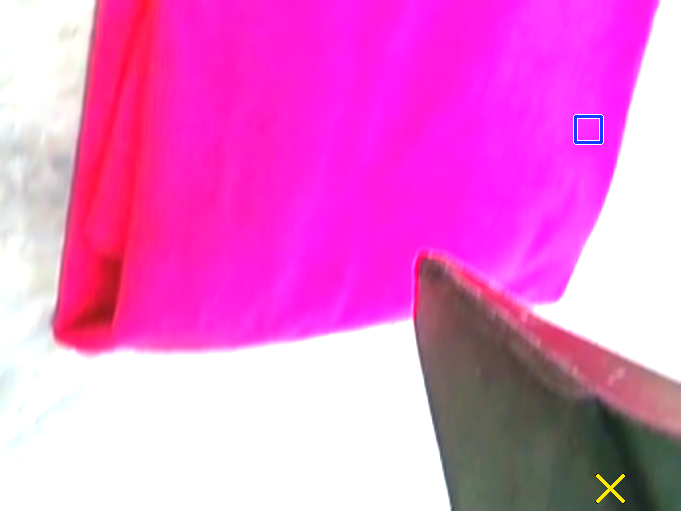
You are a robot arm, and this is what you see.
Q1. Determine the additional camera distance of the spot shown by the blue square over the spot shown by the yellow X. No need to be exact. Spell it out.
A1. Twenty-five centimetres

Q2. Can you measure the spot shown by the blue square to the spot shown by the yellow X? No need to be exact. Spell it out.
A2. Twenty-seven centimetres

